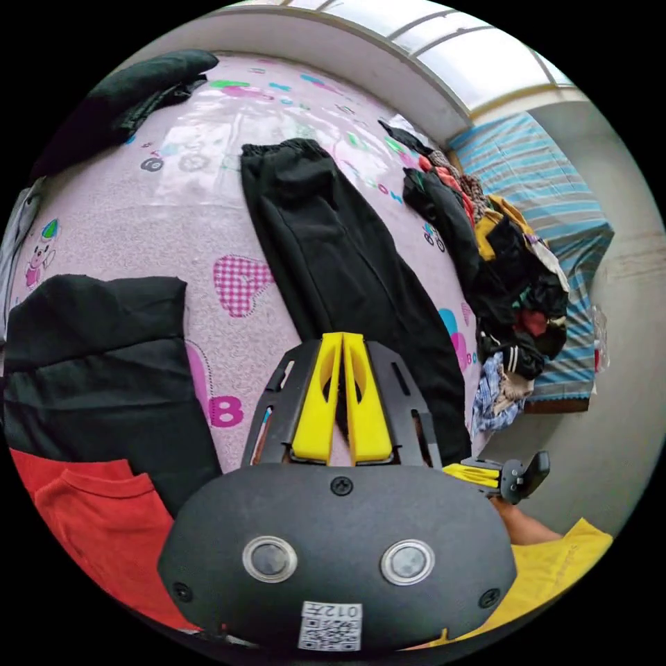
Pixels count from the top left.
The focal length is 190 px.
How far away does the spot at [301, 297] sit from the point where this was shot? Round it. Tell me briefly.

I'd say 30 cm.

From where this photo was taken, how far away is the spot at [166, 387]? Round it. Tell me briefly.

The camera is 17 cm from the spot at [166, 387].

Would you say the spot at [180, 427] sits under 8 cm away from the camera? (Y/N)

N.

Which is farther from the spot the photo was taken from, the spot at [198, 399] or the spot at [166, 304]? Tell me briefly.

That's the spot at [198, 399].

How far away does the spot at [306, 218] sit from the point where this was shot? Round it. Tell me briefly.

Roughly 31 cm.

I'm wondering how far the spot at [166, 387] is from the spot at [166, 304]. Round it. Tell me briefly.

Approximately 10 cm.

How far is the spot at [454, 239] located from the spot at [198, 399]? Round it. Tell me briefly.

It comes to 91 cm.

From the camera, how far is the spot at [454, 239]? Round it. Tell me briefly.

It's roughly 63 cm from the lens.

